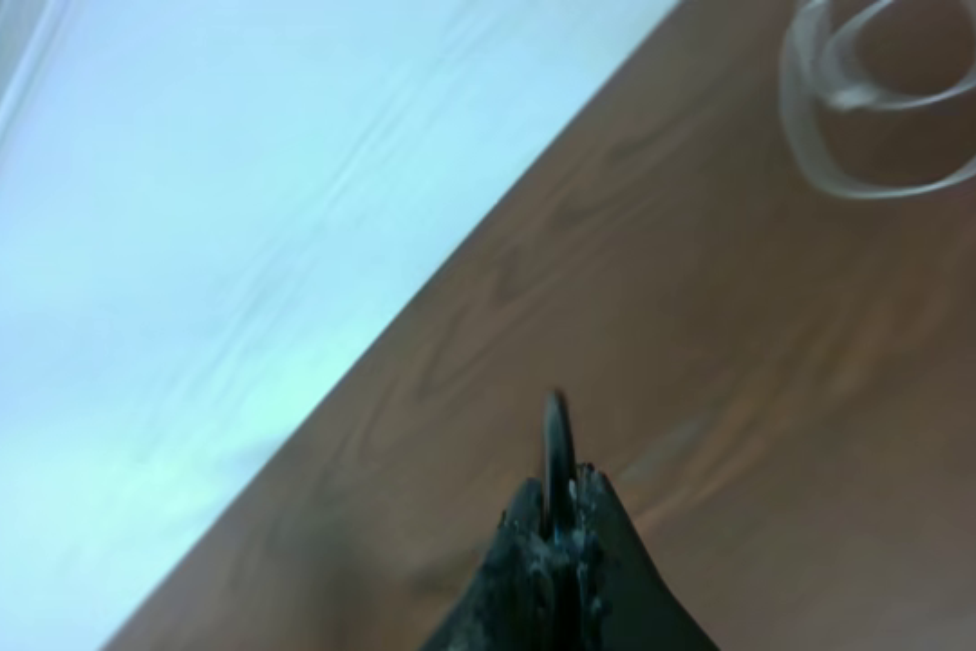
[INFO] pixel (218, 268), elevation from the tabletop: 19.6 centimetres.
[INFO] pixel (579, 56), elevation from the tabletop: 4.7 centimetres.
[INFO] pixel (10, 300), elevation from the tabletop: 31.3 centimetres.
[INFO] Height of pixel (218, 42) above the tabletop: 28.2 centimetres.
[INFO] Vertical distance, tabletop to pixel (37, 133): 34.2 centimetres.
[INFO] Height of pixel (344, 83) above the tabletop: 19.9 centimetres.
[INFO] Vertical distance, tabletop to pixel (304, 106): 21.4 centimetres.
